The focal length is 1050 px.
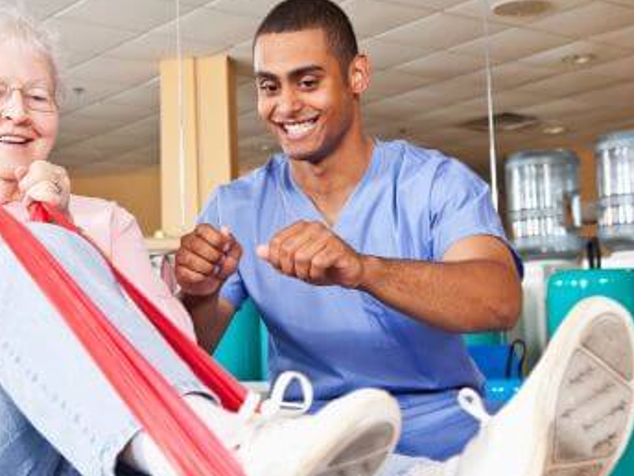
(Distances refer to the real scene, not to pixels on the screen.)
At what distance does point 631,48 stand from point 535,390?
4.95 m

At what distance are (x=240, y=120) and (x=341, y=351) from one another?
14.1ft

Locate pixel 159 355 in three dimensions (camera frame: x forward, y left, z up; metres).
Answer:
(1.16, 0.17, -0.13)

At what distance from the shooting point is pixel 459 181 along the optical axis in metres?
1.84

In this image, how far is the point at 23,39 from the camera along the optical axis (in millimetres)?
1747

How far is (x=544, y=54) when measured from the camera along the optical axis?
572 centimetres

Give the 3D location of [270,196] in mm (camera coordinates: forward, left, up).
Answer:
(2008, 90, 79)

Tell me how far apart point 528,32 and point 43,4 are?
8.40 feet

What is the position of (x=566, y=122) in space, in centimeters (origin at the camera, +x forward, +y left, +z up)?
(573, -136, 63)

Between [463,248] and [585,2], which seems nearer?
[463,248]

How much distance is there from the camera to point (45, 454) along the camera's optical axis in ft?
4.53

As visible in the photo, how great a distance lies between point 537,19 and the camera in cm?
561

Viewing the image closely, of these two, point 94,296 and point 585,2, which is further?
point 585,2

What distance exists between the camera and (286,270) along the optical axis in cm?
144

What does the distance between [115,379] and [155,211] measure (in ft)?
19.4

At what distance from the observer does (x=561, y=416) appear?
3.35ft

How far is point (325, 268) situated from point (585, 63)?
5.02 metres

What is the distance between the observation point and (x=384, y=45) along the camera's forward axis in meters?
6.21

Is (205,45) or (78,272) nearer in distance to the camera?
(78,272)

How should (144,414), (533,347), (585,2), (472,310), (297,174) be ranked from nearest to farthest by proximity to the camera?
(144,414) < (472,310) < (297,174) < (533,347) < (585,2)

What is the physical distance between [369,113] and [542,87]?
1.75 meters

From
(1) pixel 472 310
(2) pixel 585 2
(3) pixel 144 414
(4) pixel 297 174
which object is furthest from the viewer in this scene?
(2) pixel 585 2

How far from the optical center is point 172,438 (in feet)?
3.39
